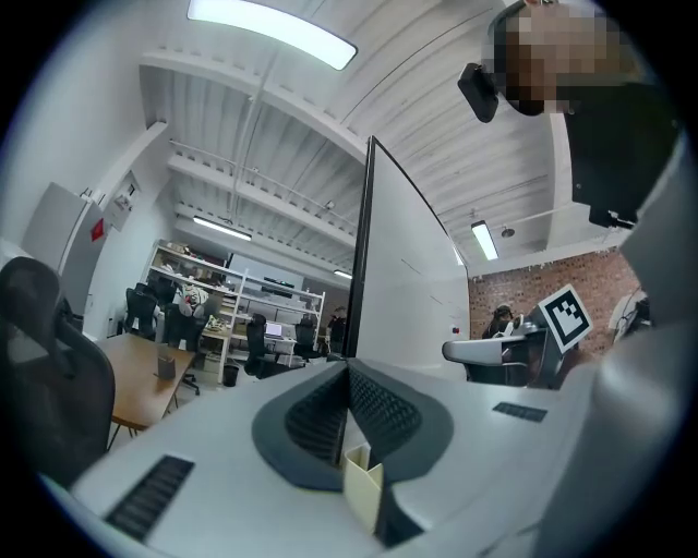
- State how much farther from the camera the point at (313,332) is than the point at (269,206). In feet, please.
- 5.3 feet.
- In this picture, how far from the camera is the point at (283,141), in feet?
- 5.1 feet.
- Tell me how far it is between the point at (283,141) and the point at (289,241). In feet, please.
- 9.1 feet.
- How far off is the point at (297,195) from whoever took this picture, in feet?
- 8.1 feet.
